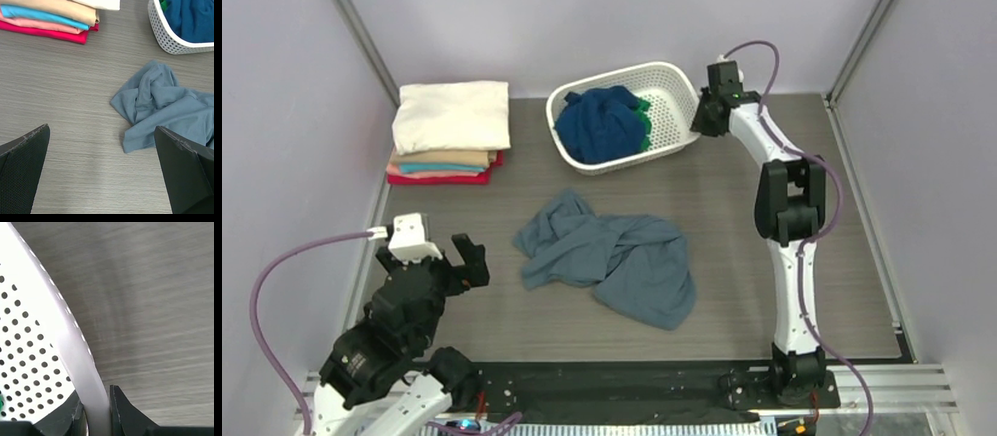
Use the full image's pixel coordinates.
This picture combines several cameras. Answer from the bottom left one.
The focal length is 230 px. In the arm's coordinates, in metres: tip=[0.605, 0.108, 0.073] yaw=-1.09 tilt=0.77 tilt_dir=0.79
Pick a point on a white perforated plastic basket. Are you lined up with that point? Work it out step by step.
White perforated plastic basket: at (82, 359)
Going straight down, the gripper lands at: (115, 374)
Error right in the image ~ 0.006 m (measured parallel to the ground, though from here the point appears left of the landing spot)
Error up in the image ~ 0.025 m
Image right, in the arm's axes = (cos(yaw), sin(yaw)) = (cos(-1.09), sin(-1.09)) = (0.462, -0.887)
Image up, in the arm's axes = (-sin(yaw), cos(yaw)) = (0.887, 0.462)
Move = error right * image right + error up * image up = 0.006 * (0.462, -0.887) + 0.025 * (0.887, 0.462) = (0.025, 0.006) m
Goal = tip + move = (0.605, 0.108) + (0.025, 0.006) = (0.630, 0.114) m
Distance to move = sqrt(0.025**2 + 0.006**2) = 0.026 m
Lined up (within 0.02 m)? 0.026 >= 0.02, so no
